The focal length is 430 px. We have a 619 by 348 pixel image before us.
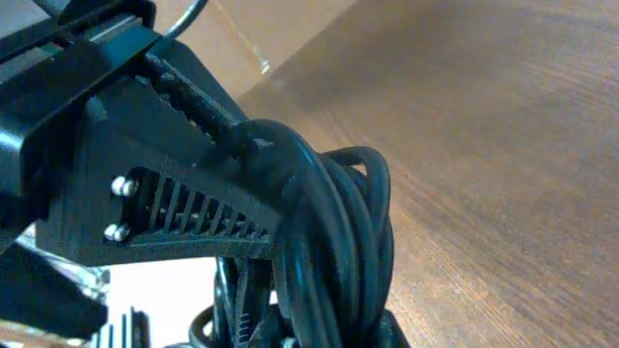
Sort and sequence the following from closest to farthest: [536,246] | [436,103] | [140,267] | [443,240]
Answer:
[536,246] < [443,240] < [436,103] < [140,267]

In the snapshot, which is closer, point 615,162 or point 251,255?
point 251,255

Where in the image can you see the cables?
(339, 234)

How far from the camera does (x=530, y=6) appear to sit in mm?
500

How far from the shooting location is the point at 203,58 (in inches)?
30.68

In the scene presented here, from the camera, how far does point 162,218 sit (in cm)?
14.4

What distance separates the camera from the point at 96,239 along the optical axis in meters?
0.138

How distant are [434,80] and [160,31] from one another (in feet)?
1.547

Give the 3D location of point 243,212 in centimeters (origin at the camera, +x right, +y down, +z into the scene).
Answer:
(-2.0, 1.2, 13.4)

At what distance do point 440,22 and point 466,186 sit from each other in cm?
31.8

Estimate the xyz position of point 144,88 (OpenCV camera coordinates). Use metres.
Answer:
(-0.046, -0.024, 0.127)

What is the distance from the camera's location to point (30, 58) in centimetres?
11.5

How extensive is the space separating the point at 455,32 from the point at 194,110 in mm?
503

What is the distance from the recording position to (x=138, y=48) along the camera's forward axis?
0.136 meters

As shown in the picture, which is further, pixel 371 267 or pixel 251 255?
pixel 251 255

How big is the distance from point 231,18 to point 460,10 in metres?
0.389

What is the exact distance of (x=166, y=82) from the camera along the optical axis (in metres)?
0.139

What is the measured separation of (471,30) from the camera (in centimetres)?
54.0
